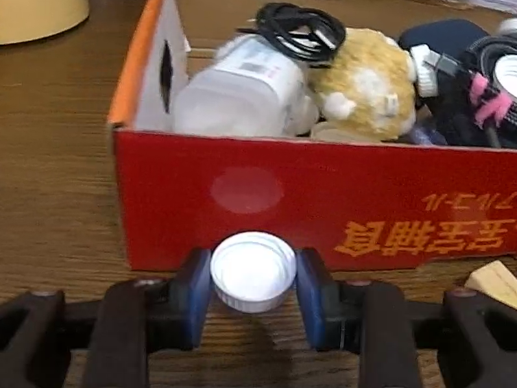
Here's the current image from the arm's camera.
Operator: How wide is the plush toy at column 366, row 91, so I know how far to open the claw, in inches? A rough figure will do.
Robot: about 2 in
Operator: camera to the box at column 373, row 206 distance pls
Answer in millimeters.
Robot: about 180 mm
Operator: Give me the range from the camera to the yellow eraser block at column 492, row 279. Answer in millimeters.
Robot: about 193 mm
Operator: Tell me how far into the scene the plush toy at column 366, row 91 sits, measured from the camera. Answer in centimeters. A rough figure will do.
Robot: about 24 cm
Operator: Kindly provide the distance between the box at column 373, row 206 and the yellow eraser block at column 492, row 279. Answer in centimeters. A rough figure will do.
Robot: about 7 cm
